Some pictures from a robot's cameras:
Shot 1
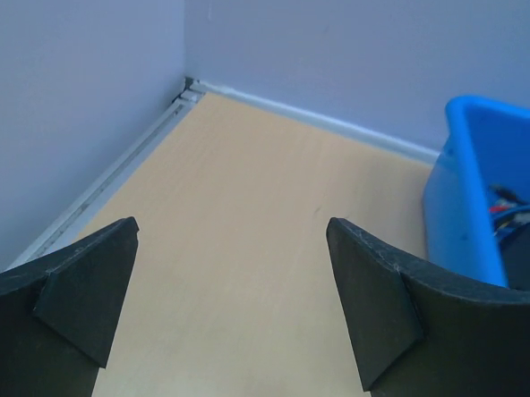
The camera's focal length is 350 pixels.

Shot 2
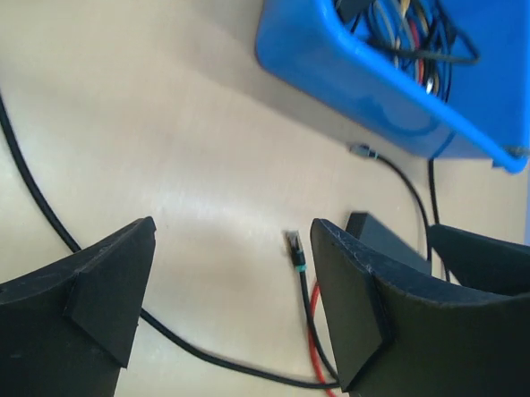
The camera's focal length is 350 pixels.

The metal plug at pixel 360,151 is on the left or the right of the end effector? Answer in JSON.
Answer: {"answer": "right"}
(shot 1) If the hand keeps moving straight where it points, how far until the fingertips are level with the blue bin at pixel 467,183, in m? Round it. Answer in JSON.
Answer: {"answer_m": 0.10}
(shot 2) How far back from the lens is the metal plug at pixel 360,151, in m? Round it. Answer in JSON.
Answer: {"answer_m": 0.42}
